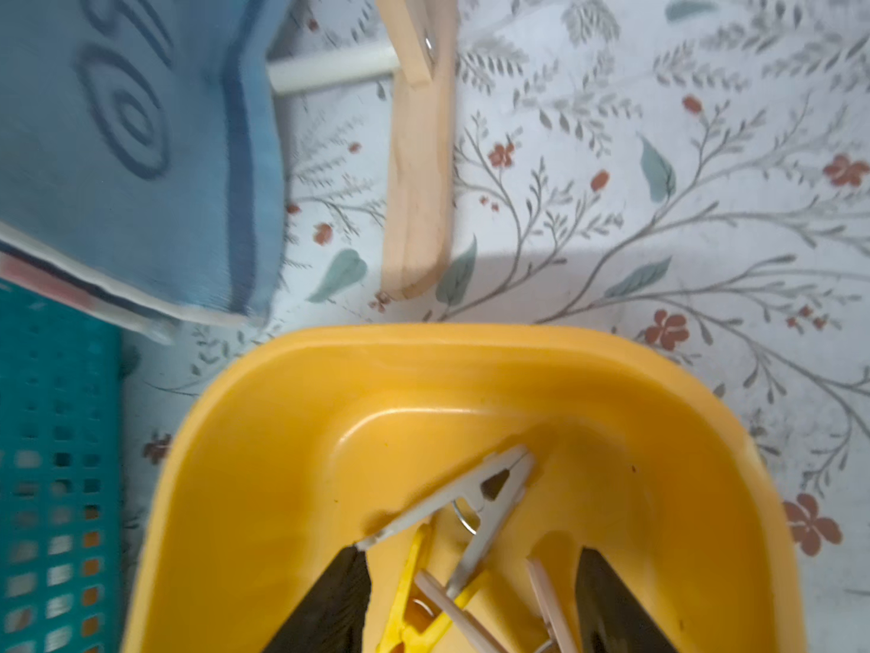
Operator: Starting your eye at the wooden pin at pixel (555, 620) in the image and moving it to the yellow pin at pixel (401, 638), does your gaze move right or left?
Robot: left
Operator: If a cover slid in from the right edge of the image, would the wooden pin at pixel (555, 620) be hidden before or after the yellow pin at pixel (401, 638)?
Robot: before
